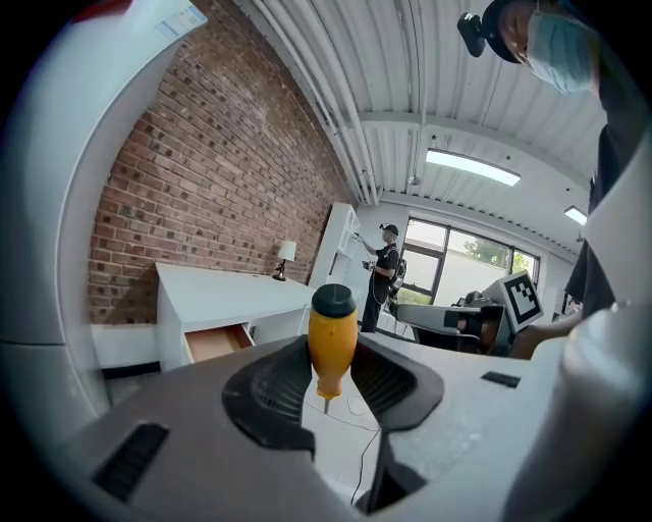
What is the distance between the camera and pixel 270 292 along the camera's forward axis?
100.9 centimetres

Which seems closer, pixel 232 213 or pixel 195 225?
pixel 195 225

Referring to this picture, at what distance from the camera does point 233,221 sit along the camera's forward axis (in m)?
1.031

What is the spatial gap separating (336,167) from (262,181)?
145.0 cm

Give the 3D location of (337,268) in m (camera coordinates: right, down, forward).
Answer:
(0.182, 0.191, 2.816)

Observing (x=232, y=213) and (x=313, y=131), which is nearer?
(x=232, y=213)

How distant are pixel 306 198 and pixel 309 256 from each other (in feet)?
2.625

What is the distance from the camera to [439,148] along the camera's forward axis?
1601mm

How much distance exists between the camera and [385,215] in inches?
128.70

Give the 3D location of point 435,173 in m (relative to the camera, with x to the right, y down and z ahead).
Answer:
(1.867, -1.467, 2.156)

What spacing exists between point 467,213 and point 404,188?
4.769ft

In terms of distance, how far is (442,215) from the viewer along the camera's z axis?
2.809 meters

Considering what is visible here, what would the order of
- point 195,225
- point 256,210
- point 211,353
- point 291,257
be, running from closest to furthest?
1. point 211,353
2. point 195,225
3. point 256,210
4. point 291,257

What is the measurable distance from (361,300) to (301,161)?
2709mm

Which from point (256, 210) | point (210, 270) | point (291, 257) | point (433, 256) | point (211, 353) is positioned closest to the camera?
point (211, 353)

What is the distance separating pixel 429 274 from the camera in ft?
9.964

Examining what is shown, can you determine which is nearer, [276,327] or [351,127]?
[276,327]

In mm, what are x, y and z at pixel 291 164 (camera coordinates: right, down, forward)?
(-357, -931, 1374)

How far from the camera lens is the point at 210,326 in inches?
17.81

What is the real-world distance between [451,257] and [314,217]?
10.236ft

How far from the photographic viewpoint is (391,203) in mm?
3267

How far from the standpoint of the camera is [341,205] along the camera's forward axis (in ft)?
7.262

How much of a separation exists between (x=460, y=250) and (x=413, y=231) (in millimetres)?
1196
